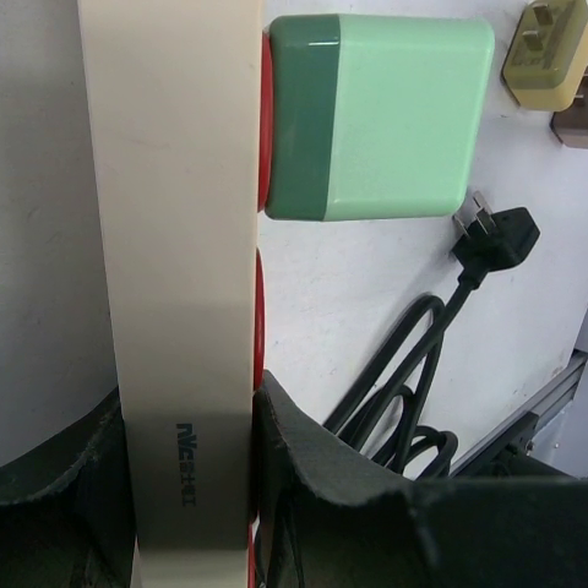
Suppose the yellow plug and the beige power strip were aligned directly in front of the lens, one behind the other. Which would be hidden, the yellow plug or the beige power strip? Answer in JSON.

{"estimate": "the yellow plug"}

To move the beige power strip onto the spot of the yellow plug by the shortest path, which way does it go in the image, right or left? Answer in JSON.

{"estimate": "right"}

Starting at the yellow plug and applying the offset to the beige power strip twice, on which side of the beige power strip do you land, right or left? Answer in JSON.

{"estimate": "left"}

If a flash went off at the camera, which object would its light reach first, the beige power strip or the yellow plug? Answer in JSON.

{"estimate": "the beige power strip"}

